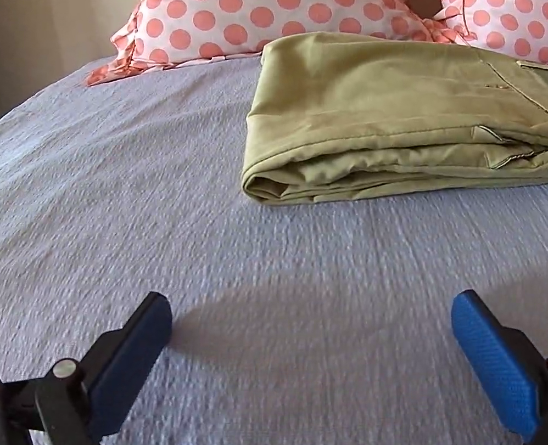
**What's the z-distance of the surface at 193,388 from the camera (inches)? Number only.**
3.9

**Kindly provide the distance between the surface at 157,272 and the surface at 193,388. Use inches. Number only.**
2.2

**Is the surface at 140,330 located more distant from the camera compared to the surface at 251,297?**
nope

**The surface at 286,299 or the surface at 219,405, farther from camera?**
surface at 286,299

**What's the distance to the surface at 157,272 from the camera position (inches)? Number only.**
5.4

**Give me the range from the camera to the surface at 145,91. Use inches. Number only.**
12.7

**How far is the surface at 219,405 from the surface at 140,330 (inches)? Number only.**
1.3

**what is distance between the surface at 286,299 and the surface at 145,91
Use inches. Number only.**
11.7

